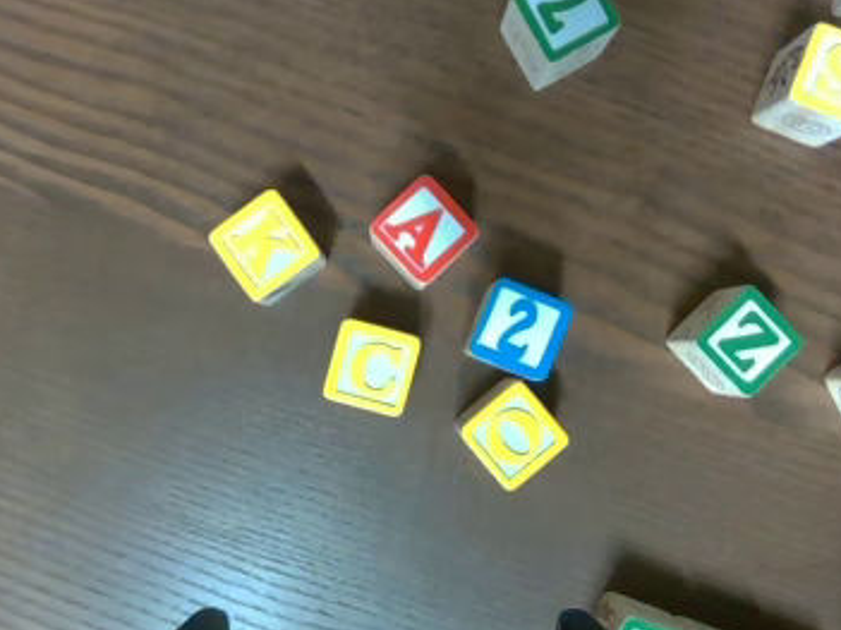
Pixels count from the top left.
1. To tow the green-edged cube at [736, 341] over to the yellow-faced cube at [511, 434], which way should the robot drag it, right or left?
left
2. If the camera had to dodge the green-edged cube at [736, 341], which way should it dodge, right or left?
left
